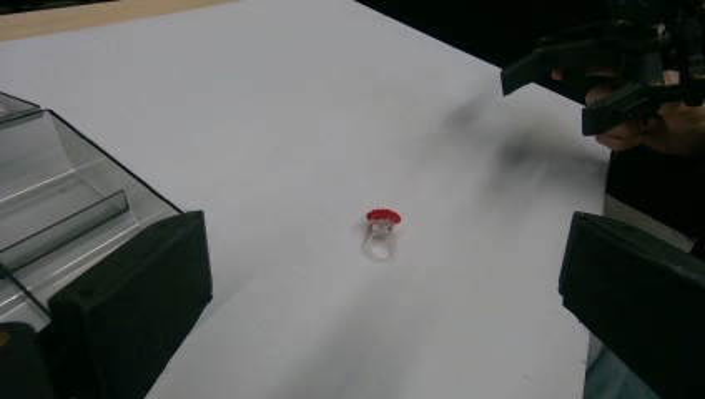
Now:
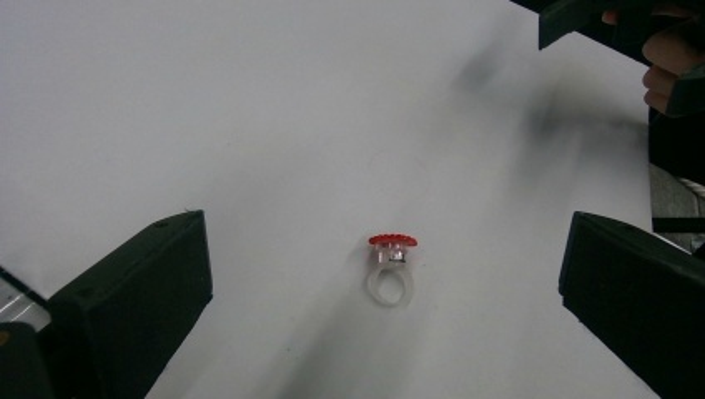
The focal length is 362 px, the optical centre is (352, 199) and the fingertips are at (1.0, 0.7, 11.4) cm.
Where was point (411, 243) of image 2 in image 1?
[397, 220]
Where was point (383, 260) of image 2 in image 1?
[375, 227]
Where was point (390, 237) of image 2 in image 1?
[381, 211]
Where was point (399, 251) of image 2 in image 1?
[388, 223]
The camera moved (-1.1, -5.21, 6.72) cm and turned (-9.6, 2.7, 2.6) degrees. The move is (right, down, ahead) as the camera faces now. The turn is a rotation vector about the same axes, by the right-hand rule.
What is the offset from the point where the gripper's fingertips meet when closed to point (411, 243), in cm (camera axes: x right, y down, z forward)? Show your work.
Match in image 1: (397, 220)
Lens distortion: small
With the camera's turn undone = (397, 220) rotated by (9.6, -2.7, -2.6) degrees = (379, 158)
Shift in y = 158 - 243 = -85 px
Pixels from centre = 158 - 199 = -41 px
Depth = (focal length · move down - pixels from centre · move ahead) / shift = (362 · (-5.21) - (-41) · 6.72) / (-85) = (-1886.02 - (-275.52)) / (-85) = -1610.5 / (-85) = 18.9 cm
Right of the camera = (x - centre x) · depth / focal length = (411 - 352) · 18.9 / 362 = 3.1 cm
Down from the camera = (y - centre y) · depth / focal length = (243 - 199) · 18.9 / 362 = 2.3 cm
Offset = (right, down, depth) - fingertips = (3.1, 2.3, 18.9) - (1.0, 0.7, 11.4) = (2.1, 1.6, 7.5) cm
Is that point where the fingertips would close? no
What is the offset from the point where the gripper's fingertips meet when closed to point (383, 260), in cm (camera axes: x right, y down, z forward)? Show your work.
Match in image 1: (375, 227)
Lens distortion: small
With the camera's turn undone = (375, 227) rotated by (9.6, -2.7, -2.6) degrees = (358, 166)
Shift in y = 166 - 260 = -94 px
Pixels from centre = 166 - 199 = -33 px
Depth = (focal length · move down - pixels from centre · move ahead) / shift = (362 · (-5.21) - (-33) · 6.72) / (-94) = (-1886.02 - (-221.76)) / (-94) = -1664.26 / (-94) = 17.7 cm
Right of the camera = (x - centre x) · depth / focal length = (383 - 352) · 17.7 / 362 = 1.5 cm
Down from the camera = (y - centre y) · depth / focal length = (260 - 199) · 17.7 / 362 = 3.0 cm
Offset = (right, down, depth) - fingertips = (1.5, 3.0, 17.7) - (1.0, 0.7, 11.4) = (0.5, 2.3, 6.3) cm
Is that point where the fingertips would close? no
